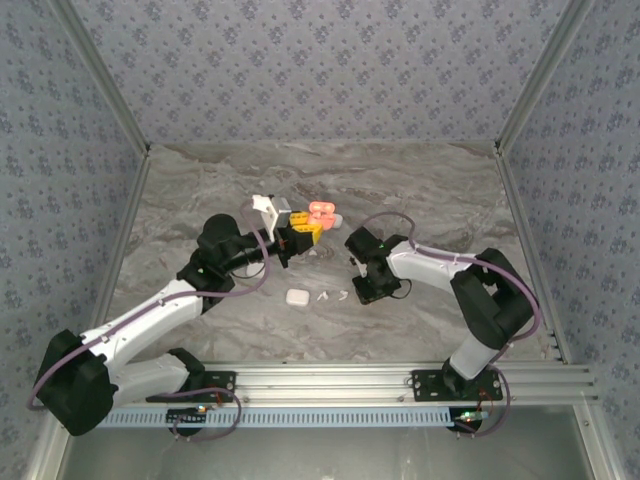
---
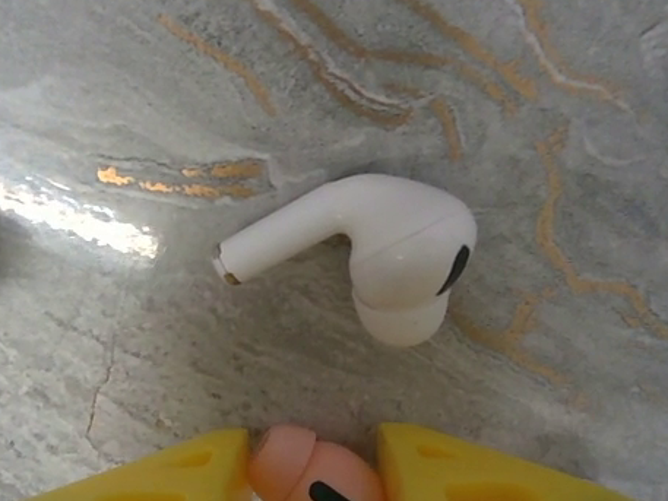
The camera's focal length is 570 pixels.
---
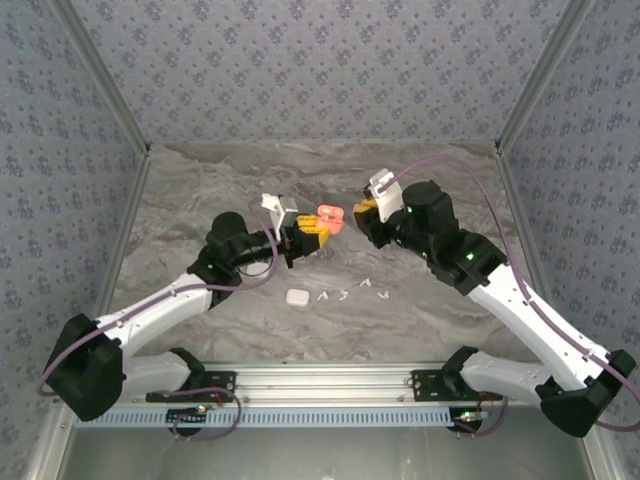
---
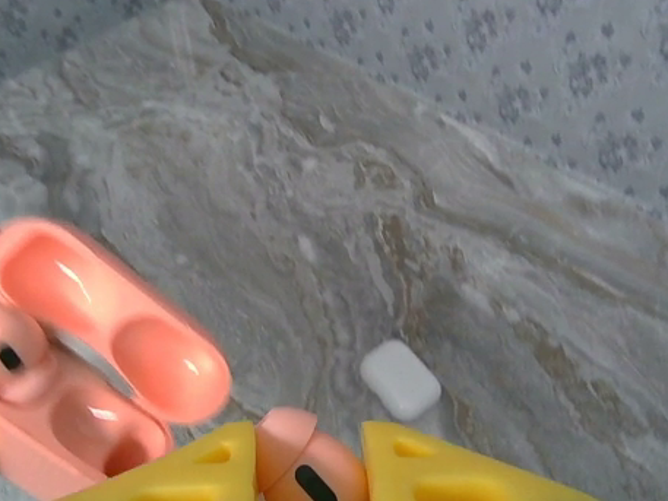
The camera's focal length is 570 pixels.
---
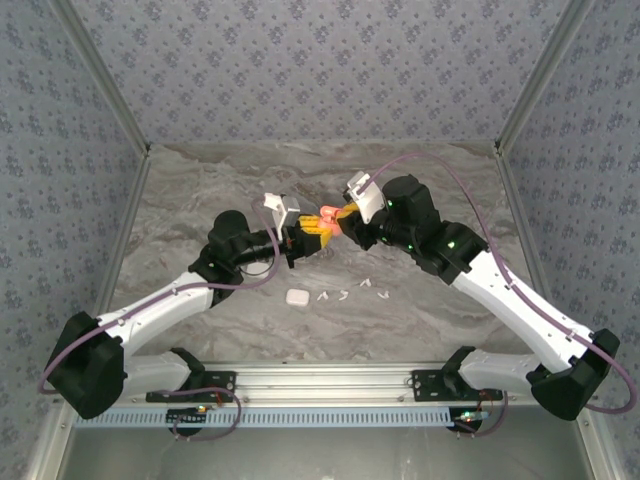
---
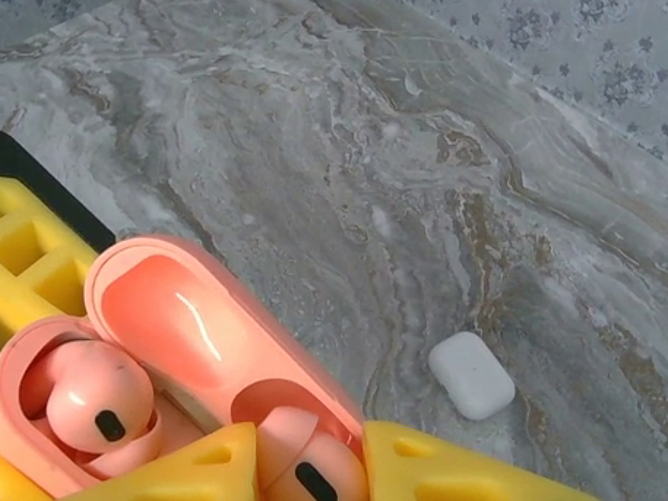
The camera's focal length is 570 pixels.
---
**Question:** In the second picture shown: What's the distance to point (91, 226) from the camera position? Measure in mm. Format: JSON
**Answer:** {"estimate_mm": 79}

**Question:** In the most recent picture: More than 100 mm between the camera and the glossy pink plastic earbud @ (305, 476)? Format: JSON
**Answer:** {"estimate": false}

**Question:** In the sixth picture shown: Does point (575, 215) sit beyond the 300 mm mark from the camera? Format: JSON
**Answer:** {"estimate": true}

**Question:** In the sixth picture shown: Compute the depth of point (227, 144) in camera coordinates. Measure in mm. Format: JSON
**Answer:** {"estimate_mm": 534}

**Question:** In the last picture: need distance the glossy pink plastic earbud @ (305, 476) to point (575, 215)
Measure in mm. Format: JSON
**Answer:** {"estimate_mm": 484}

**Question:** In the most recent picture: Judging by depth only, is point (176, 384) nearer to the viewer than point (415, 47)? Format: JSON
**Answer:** {"estimate": true}

